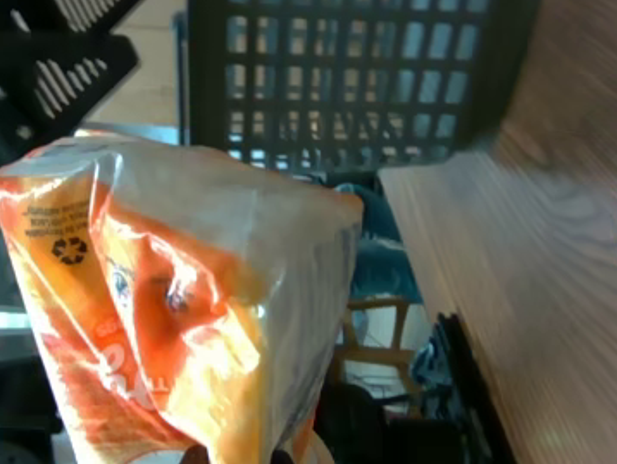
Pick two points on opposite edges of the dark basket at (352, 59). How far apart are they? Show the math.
True size ≈ 27.1 cm
Edges: (186, 68), (517, 68)
Apparent size = 517 − 186 = 331 px
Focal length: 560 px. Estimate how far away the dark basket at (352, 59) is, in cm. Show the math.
Distance = focal length × true size ÷ apparent size = 560 × 27.1 ÷ 331 = 45.8 cm
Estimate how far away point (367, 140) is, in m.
0.478
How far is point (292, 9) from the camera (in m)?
0.407
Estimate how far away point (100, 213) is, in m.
0.092
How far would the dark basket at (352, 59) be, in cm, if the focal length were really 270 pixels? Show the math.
Distance = focal length × true size ÷ apparent size = 270 × 27.1 ÷ 331 = 22.1 cm
